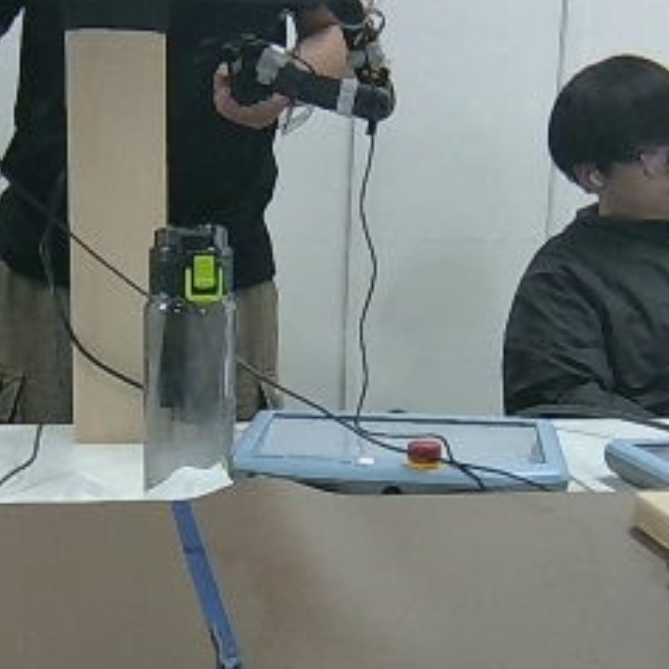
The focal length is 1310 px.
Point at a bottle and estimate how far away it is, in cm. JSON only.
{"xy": [186, 304], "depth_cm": 93.8}
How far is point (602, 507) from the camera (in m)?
0.736
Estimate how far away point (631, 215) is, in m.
1.998
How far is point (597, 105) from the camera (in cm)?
195.1
